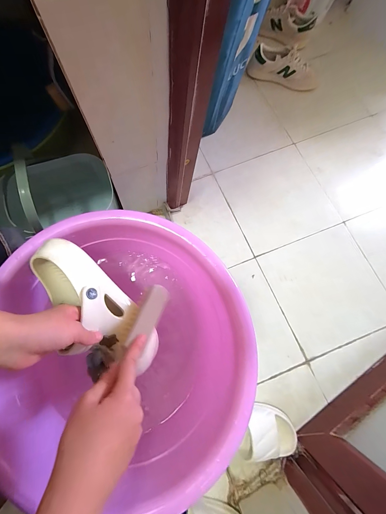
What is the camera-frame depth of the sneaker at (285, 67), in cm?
81.4
